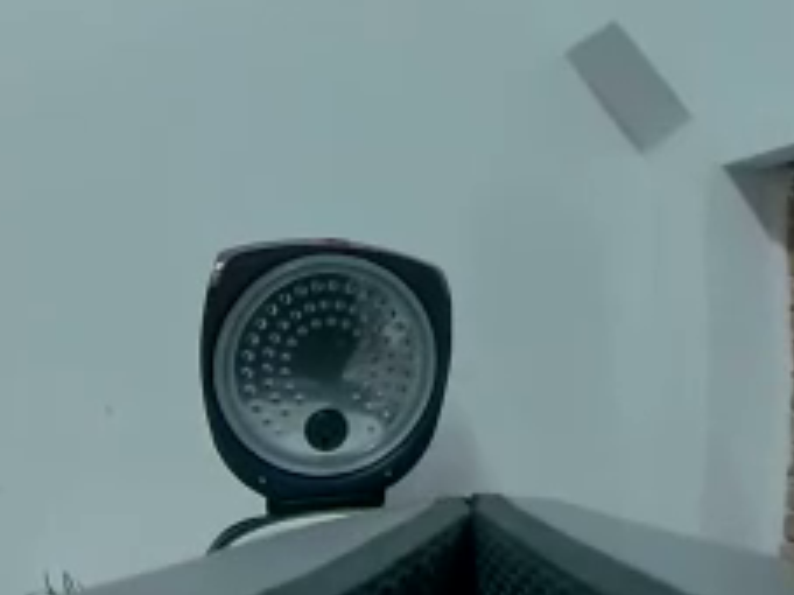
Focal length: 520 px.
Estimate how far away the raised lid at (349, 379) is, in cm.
54.1
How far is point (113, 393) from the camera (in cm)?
58.2
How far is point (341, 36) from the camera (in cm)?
75.0
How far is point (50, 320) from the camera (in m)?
0.558
